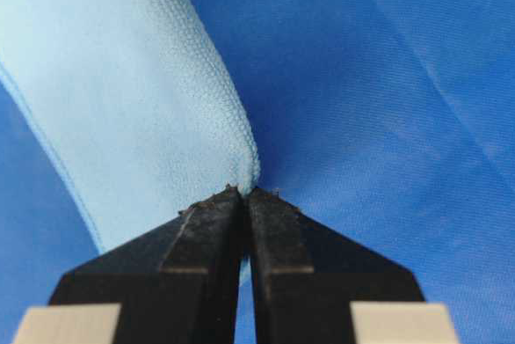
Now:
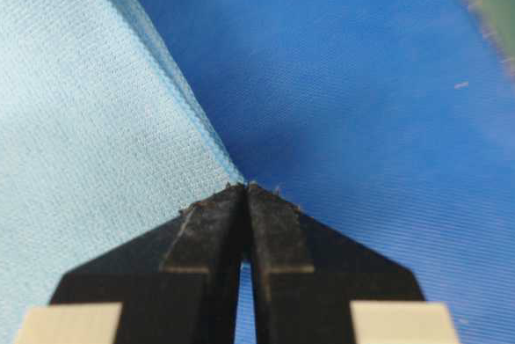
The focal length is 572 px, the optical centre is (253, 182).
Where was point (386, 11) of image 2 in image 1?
out of view
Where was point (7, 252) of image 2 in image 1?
out of view
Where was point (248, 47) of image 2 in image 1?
out of view
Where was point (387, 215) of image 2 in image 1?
out of view
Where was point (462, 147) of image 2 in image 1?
out of view
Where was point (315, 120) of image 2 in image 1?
out of view
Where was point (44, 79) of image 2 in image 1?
out of view
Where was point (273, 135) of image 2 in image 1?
out of view
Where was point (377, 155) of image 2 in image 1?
out of view
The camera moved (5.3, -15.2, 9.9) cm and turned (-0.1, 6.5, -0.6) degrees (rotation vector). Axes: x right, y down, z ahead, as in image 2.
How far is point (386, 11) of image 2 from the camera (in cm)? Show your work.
Match in image 1: out of view, so can't triangulate
Estimated depth ≈ 21.7 cm
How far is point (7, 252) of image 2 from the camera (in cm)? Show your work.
Match in image 1: out of view, so can't triangulate
Estimated depth ≈ 19.0 cm
